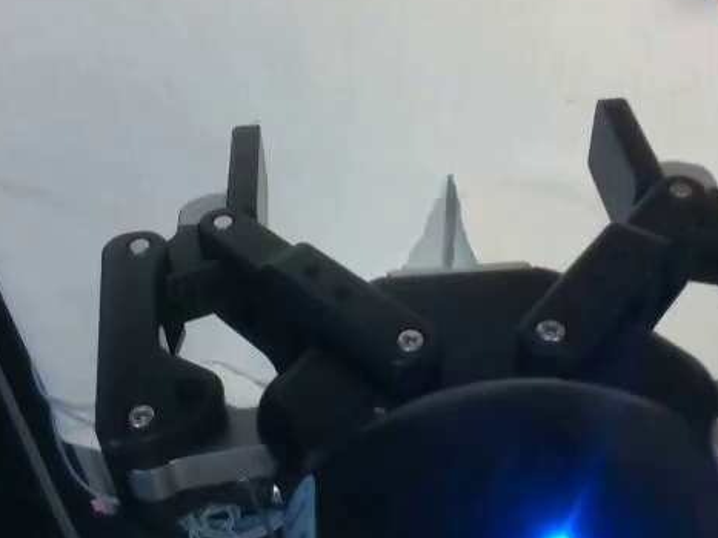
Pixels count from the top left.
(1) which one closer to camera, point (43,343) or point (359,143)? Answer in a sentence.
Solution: Of point (43,343) and point (359,143), the lower depth value goes to point (359,143).
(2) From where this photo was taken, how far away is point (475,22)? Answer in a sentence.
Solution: In this image, the depth of point (475,22) is roughly 611 mm.
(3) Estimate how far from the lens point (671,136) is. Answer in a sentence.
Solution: The distance from the camera to point (671,136) is 687 mm.
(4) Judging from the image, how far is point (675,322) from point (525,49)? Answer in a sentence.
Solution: The direct distance between point (675,322) and point (525,49) works out to 337 mm.
